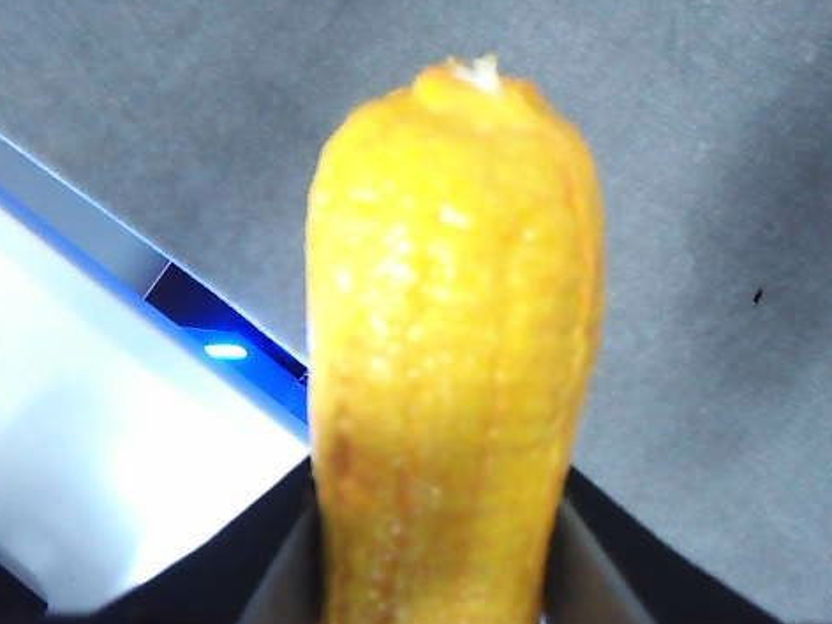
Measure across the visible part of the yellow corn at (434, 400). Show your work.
Real span ≈ 3.6 cm
Opposite edges: (310, 399), (582, 402)
Span in the image = sqrt((582 - 310)^2 + (402 - 399)^2) = 272 px
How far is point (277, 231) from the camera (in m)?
0.339
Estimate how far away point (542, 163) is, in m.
0.095
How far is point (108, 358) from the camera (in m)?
0.351
